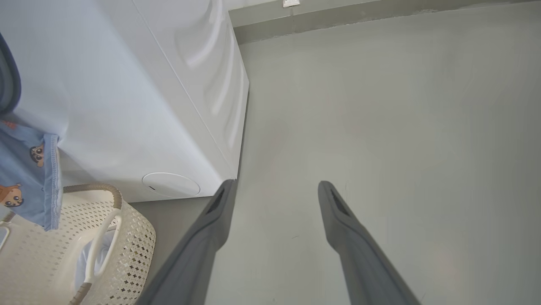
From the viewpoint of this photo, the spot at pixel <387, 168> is 16.5in away.
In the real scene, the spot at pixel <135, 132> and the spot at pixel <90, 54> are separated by 4.4in, point to point.
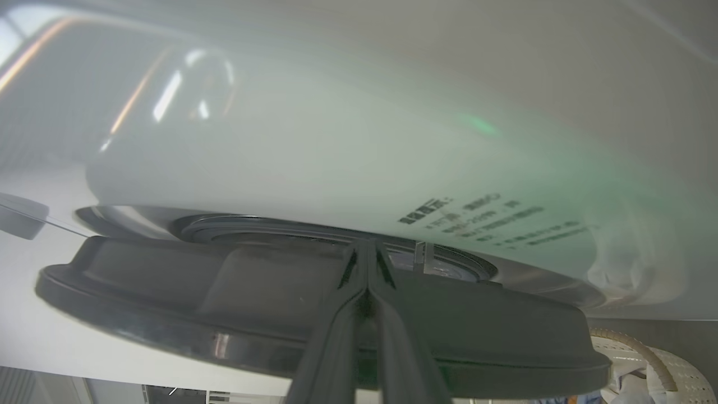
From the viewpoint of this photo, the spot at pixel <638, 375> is 12.8in away.
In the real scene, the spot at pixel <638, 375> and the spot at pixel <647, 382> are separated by 0.5in, point to point.
